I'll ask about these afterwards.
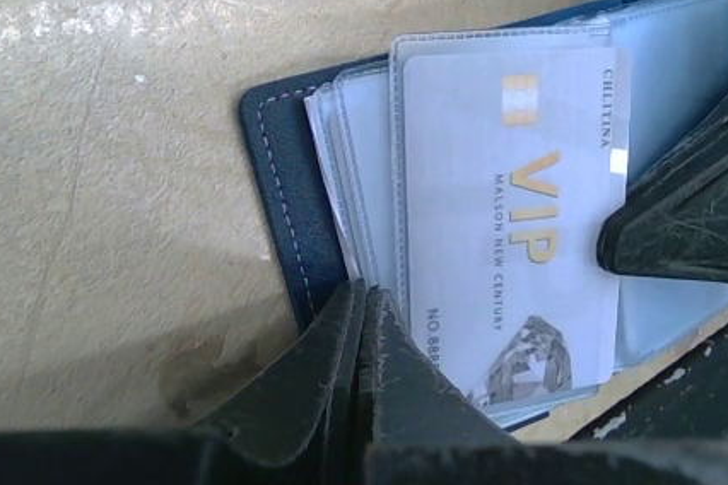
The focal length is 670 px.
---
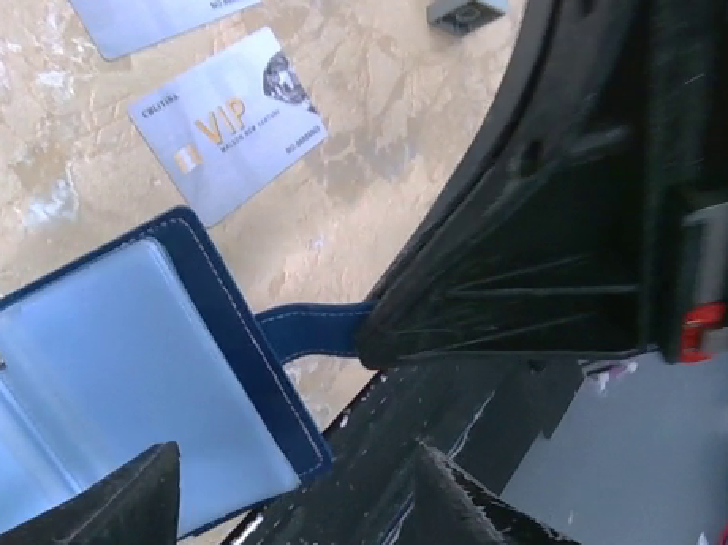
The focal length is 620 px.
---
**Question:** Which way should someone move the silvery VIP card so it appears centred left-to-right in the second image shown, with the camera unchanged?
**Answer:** right

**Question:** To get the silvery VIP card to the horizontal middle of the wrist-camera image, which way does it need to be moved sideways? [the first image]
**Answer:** left

